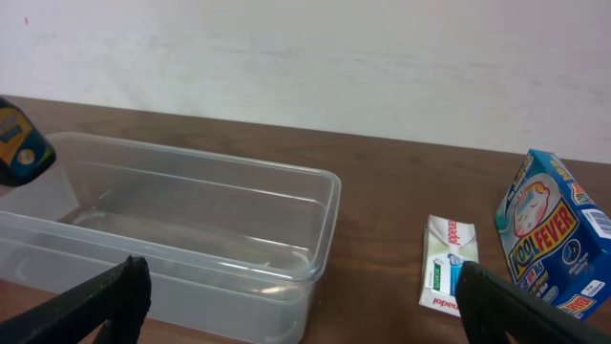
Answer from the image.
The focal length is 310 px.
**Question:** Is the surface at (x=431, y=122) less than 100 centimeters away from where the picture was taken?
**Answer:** yep

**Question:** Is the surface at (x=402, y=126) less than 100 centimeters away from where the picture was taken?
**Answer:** yep

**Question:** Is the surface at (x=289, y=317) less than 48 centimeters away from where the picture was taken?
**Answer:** yep

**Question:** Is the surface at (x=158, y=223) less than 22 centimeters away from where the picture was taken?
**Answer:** nope

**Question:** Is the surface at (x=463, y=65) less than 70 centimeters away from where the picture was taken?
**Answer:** yep

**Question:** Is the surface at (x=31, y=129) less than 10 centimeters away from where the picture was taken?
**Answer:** nope

